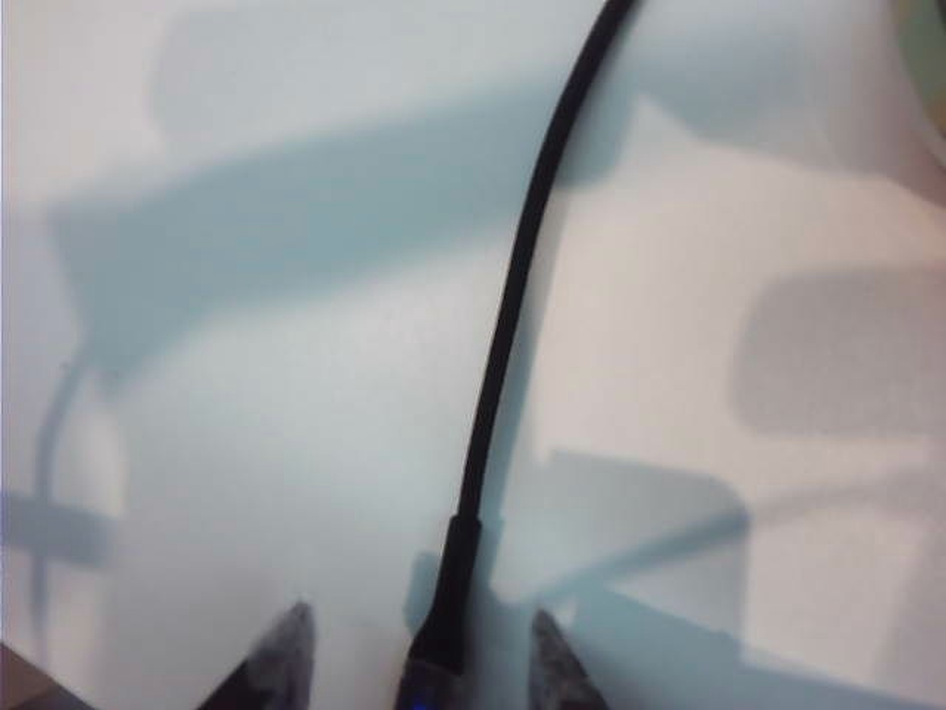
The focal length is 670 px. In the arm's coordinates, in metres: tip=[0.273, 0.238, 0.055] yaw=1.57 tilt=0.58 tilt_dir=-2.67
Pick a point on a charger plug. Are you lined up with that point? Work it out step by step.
Charger plug: pixel (429, 672)
Where the gripper would land: (465, 564)
Error right in the picture ≈ -0.005 m
Error up in the picture ≈ -0.017 m
Picture right, in the arm's axes = (cos(yaw), sin(yaw)) = (cos(1.57), sin(1.57)) = (0.001, 1.000)
Picture up, in the arm's axes = (-sin(yaw), cos(yaw)) = (-1.000, 0.001)
Move = error right × picture right + error up × picture up = -0.005 × (0.001, 1.000) + (-0.017) × (-1.000, 0.001) = (0.017, -0.005) m
Target = tip + move = (0.273, 0.238) + (0.017, -0.005) = (0.290, 0.233) m
Distance to move = √(0.017² + (-0.005)²) = 0.018 m
Lined up (within 0.02 m)? 0.018 < 0.02, so yes
